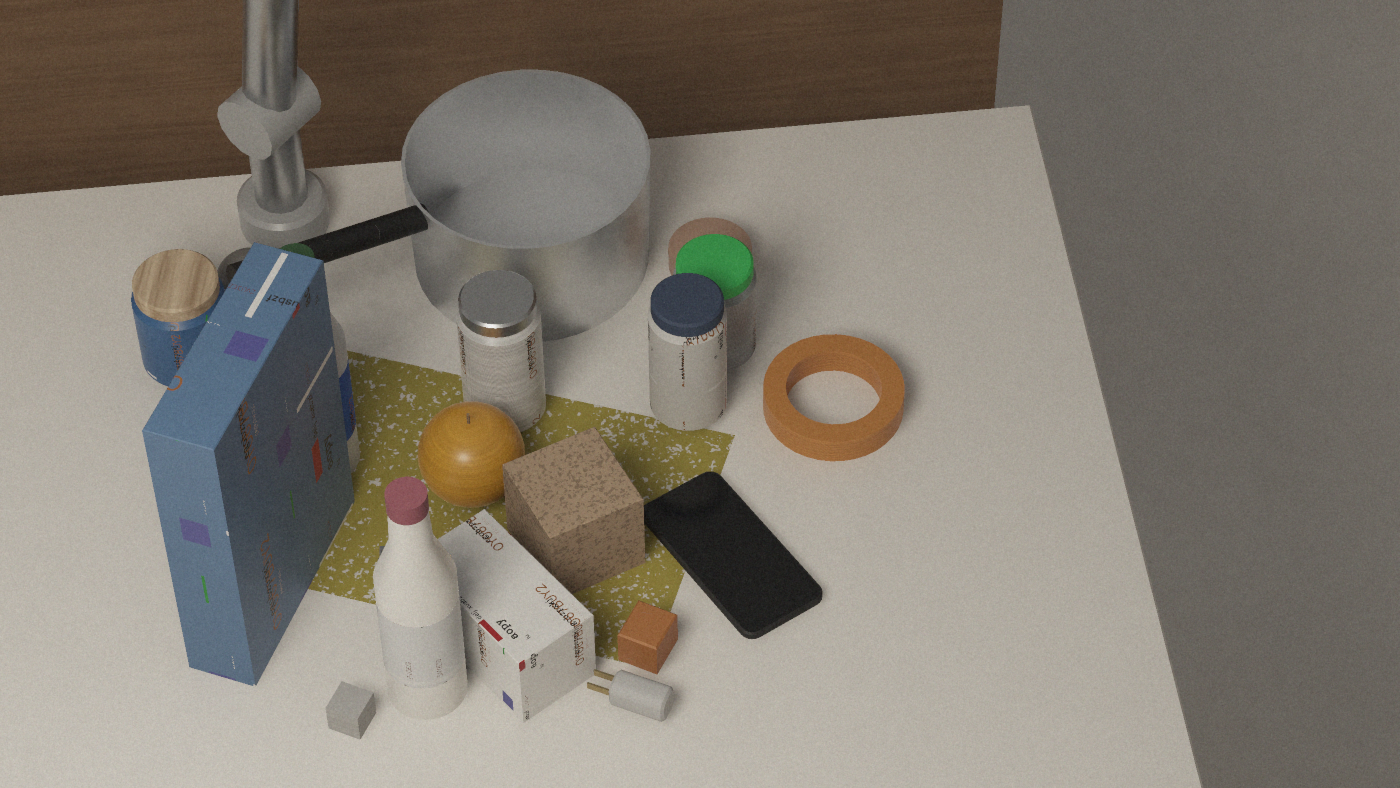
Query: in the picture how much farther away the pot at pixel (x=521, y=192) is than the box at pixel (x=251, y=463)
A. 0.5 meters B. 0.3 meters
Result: A. 0.5 meters
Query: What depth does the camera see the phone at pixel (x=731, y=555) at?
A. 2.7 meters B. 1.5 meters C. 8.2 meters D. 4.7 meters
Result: A. 2.7 meters
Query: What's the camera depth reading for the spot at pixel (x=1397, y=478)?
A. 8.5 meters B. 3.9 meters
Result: B. 3.9 meters
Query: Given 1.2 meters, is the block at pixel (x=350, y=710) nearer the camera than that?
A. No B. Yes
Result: A. No
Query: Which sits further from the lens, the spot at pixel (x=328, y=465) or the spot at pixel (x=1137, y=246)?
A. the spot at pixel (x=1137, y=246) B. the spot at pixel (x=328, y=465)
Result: A. the spot at pixel (x=1137, y=246)
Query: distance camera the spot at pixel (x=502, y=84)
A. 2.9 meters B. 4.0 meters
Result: A. 2.9 meters
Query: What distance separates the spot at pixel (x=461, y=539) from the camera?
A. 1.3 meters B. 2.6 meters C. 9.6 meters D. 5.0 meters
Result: B. 2.6 meters
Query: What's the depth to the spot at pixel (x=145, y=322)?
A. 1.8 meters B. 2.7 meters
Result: B. 2.7 meters
